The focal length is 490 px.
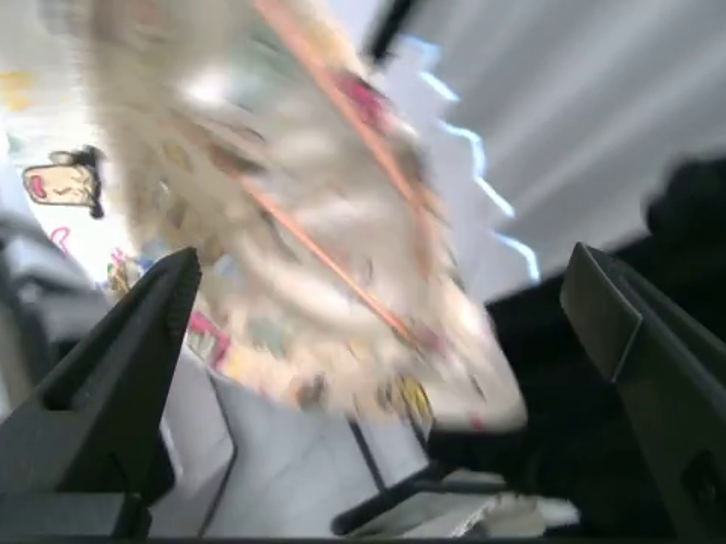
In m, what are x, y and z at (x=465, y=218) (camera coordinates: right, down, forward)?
(0.301, -0.160, 1.473)

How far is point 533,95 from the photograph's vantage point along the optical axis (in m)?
1.305

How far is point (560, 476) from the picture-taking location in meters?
0.542

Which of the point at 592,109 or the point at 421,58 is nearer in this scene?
the point at 592,109

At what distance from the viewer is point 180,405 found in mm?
788

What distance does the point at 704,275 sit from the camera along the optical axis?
0.526 metres

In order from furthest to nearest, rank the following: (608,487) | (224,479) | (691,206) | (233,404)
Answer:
1. (233,404)
2. (224,479)
3. (691,206)
4. (608,487)

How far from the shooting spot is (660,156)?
105.8 cm

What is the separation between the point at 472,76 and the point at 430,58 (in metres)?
0.220

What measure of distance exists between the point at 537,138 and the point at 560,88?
13.9cm

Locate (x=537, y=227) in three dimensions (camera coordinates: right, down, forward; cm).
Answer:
(48.5, -12.5, 138.7)

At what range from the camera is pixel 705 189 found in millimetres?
588

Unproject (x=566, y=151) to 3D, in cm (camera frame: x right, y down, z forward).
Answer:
(51.2, -30.4, 125.7)

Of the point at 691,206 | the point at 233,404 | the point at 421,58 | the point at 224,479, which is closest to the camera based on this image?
the point at 691,206

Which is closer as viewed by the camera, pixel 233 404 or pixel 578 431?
pixel 578 431

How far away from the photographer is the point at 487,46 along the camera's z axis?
1.364 meters

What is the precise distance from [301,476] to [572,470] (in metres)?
0.687

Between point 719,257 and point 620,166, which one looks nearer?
point 719,257

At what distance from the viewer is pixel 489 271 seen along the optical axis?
1.436 meters

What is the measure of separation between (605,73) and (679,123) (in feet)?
0.679

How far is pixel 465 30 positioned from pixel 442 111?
23.4cm

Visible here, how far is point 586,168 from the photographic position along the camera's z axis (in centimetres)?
121.1

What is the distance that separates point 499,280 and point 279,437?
76.3 centimetres
